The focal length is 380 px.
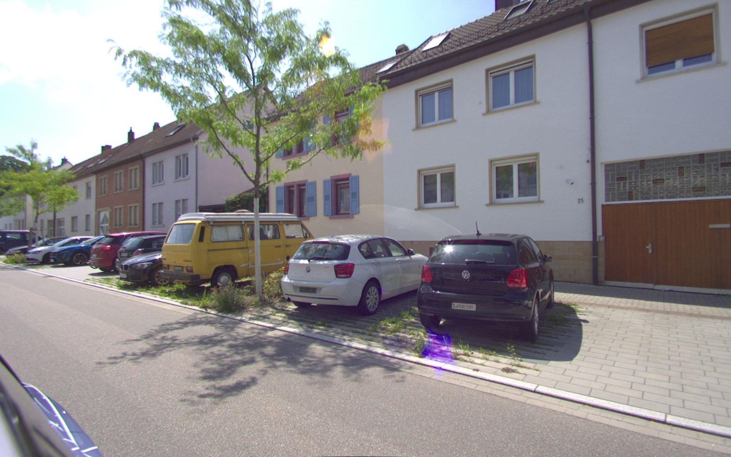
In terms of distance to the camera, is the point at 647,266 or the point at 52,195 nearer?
the point at 647,266

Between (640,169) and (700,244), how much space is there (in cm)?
212

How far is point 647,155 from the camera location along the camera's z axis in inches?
368

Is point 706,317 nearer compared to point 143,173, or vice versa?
point 706,317

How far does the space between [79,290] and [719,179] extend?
16678 mm

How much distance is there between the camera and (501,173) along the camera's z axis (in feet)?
40.7

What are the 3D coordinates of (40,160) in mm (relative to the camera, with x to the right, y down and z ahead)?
(-18926, -3853, 22476)

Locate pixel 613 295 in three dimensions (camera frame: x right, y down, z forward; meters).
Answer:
(5.62, 1.47, 8.43)

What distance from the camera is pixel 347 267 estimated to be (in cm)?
655

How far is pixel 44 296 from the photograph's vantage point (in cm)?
975

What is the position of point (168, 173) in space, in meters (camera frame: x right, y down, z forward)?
(-13.23, -3.64, 26.25)

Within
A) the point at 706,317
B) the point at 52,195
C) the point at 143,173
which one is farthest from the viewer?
the point at 143,173

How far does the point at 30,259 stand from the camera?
794 inches

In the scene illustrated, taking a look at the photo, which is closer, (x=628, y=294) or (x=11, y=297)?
(x=628, y=294)

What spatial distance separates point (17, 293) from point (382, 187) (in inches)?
452

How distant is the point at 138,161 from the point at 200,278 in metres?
24.7

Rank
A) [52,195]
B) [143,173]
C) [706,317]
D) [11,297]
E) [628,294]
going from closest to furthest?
[706,317] < [628,294] < [11,297] < [52,195] < [143,173]

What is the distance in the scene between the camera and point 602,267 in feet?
32.6

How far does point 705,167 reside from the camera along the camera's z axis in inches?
344

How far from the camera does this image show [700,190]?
28.8ft

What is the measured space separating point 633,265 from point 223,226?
34.6ft

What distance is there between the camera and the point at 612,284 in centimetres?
988

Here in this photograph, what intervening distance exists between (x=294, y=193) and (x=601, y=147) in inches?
515
